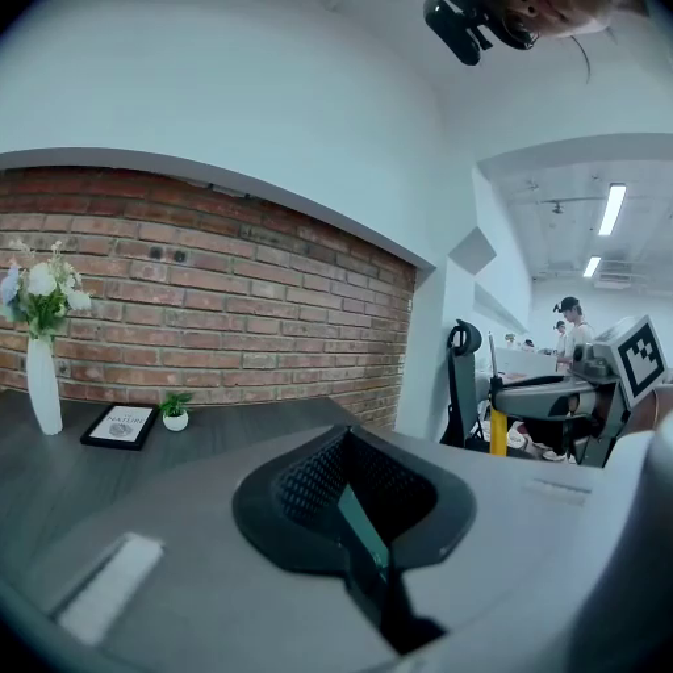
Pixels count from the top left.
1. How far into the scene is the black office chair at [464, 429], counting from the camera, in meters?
0.77
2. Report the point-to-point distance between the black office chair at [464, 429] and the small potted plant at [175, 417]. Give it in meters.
1.05
